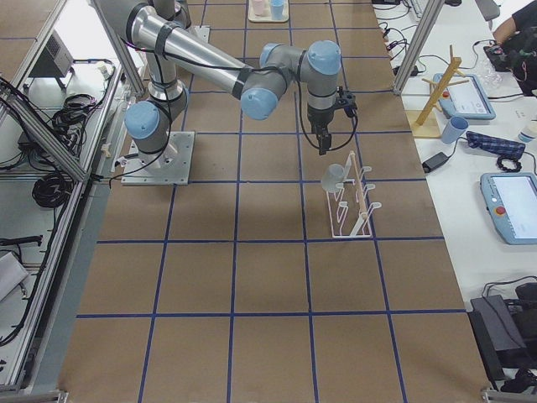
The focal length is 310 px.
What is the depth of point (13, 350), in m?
1.490
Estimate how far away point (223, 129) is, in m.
1.303
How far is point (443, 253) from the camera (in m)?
1.032
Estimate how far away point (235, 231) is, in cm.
108.1
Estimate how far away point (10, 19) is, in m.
1.647
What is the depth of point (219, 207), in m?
1.124
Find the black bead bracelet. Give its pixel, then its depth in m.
(499, 160), 1.311 m
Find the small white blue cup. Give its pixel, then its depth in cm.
(525, 138), 133.4 cm
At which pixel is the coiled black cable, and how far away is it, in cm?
(53, 190), 198.1 cm
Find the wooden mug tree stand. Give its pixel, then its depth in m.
(425, 122), 1.399 m
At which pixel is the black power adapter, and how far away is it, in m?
(440, 158), 1.296 m
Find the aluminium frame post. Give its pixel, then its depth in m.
(421, 39), 1.174 m
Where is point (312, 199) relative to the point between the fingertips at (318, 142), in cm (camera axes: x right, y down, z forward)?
0.6, 18.1, 16.8
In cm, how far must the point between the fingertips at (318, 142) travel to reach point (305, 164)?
24.8
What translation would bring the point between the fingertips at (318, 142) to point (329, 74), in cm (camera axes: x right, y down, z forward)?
-1.7, -11.2, -25.8
